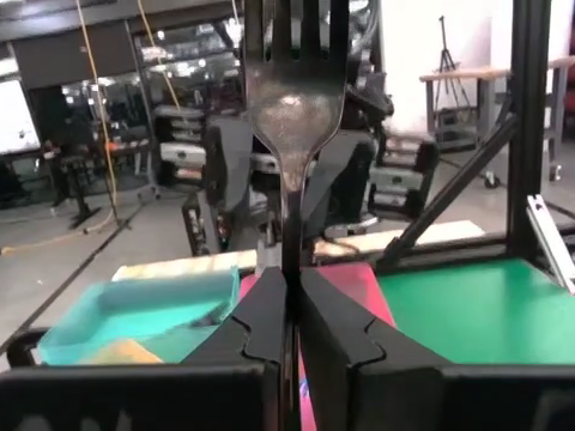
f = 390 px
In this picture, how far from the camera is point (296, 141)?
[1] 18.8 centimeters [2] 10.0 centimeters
[2] 10.0 centimeters
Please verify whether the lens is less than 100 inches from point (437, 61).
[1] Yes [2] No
[2] No
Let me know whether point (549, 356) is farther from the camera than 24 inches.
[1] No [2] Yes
[1] No
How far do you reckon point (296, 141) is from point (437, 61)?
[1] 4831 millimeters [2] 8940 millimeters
[1] 4831 millimeters
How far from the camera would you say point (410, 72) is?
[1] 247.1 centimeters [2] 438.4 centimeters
[2] 438.4 centimeters
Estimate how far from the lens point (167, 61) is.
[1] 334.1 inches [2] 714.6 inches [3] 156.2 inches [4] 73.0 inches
[3] 156.2 inches
